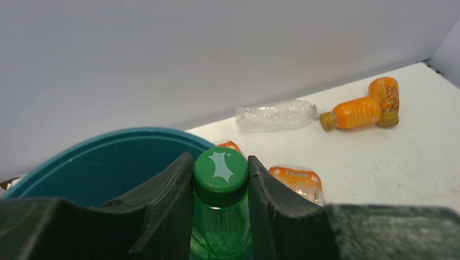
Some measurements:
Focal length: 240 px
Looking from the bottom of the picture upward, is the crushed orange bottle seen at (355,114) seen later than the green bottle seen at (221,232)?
yes

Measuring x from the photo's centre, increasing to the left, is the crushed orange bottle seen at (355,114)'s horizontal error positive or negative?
negative

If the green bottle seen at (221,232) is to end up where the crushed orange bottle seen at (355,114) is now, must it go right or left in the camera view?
right

